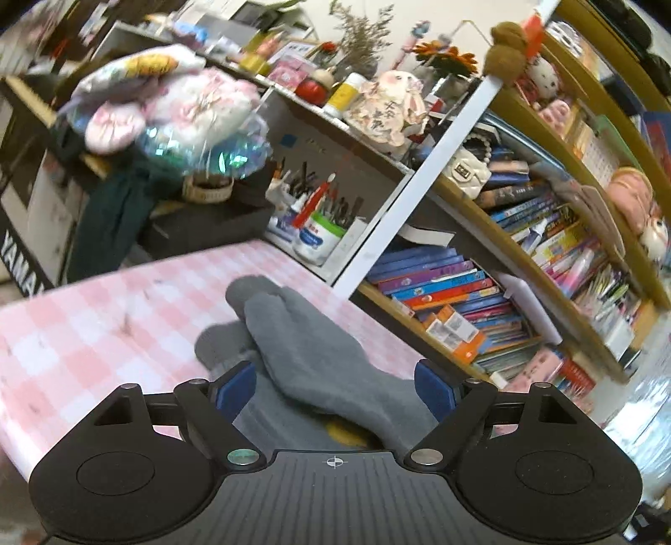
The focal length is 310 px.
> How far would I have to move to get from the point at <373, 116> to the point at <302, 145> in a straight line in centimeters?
around 36.4 centimetres
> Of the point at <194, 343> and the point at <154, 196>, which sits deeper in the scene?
the point at <154, 196>
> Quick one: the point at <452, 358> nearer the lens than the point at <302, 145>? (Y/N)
Y
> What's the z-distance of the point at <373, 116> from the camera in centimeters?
around 56.3 centimetres
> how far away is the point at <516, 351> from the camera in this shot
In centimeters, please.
around 72.1 centimetres
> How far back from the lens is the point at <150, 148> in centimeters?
around 32.3 centimetres
